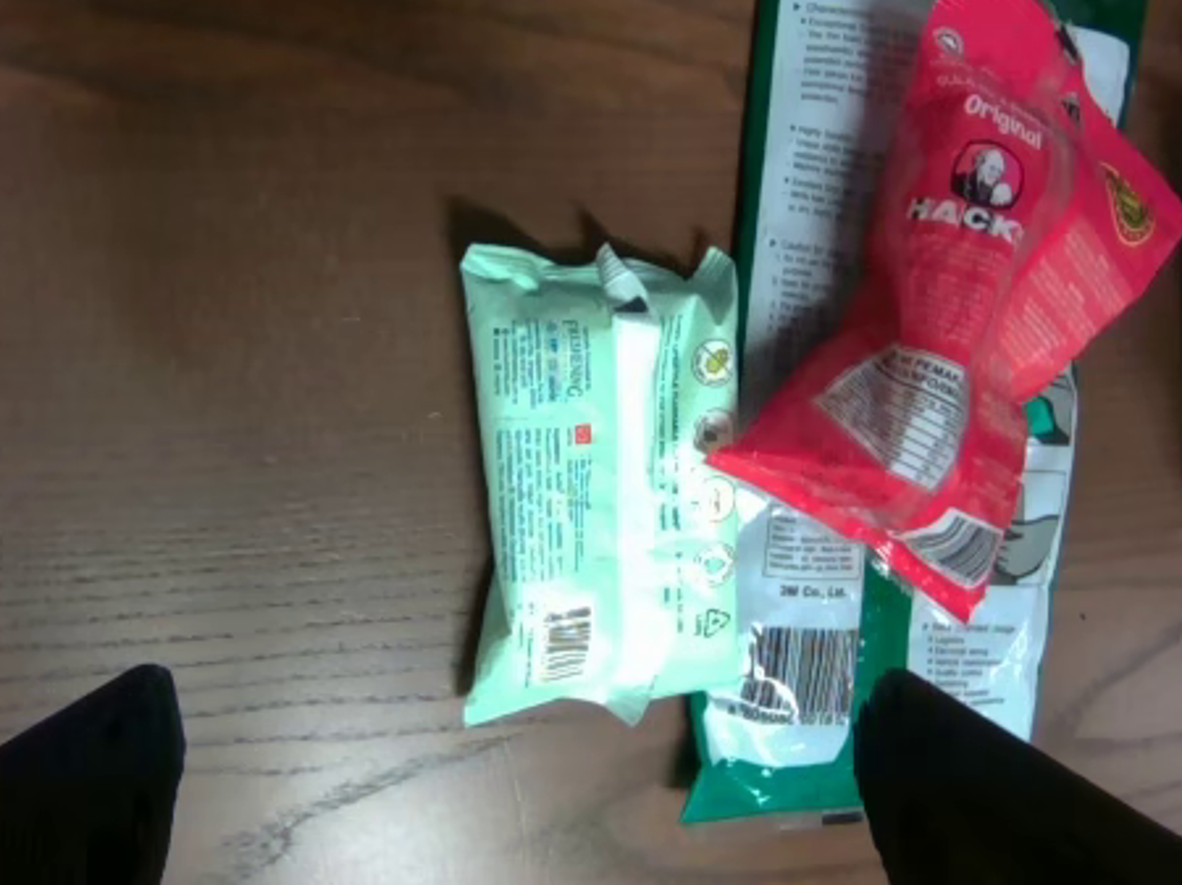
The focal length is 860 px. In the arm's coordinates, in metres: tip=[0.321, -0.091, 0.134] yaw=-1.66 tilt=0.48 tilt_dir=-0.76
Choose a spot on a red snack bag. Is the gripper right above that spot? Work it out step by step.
Red snack bag: at (1028, 216)
Where the gripper would land: (346, 492)
Error right in the image ≈ 0.161 m
Error up in the image ≈ 0.074 m
Image right, in the arm's axes = (cos(yaw), sin(yaw)) = (cos(-1.66), sin(-1.66)) = (-0.089, -0.996)
Image up, in the arm's axes = (-sin(yaw), cos(yaw)) = (0.996, -0.089)
Move = error right · image right + error up · image up = 0.161 · (-0.089, -0.996) + 0.074 · (0.996, -0.089) = (0.059, -0.167) m
Target = tip + move = (0.321, -0.091) + (0.059, -0.167) = (0.380, -0.258) m
Length of the move = √(0.059² + (-0.167)²) = 0.177 m
Lined up (within 0.02 m)? 0.177 ≥ 0.02, so no
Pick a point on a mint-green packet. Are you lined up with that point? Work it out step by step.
Mint-green packet: at (602, 337)
Where the gripper would land: (346, 492)
Error right in the image ≈ 0.062 m
Error up in the image ≈ 0.043 m
Image right, in the arm's axes = (cos(yaw), sin(yaw)) = (cos(-1.66), sin(-1.66)) = (-0.089, -0.996)
Image up, in the arm's axes = (-sin(yaw), cos(yaw)) = (0.996, -0.089)
Move = error right · image right + error up · image up = 0.062 · (-0.089, -0.996) + 0.043 · (0.996, -0.089) = (0.037, -0.066) m
Target = tip + move = (0.321, -0.091) + (0.037, -0.066) = (0.358, -0.157) m
Length of the move = √(0.037² + (-0.066)²) = 0.076 m
Lined up (within 0.02 m)? 0.076 ≥ 0.02, so no
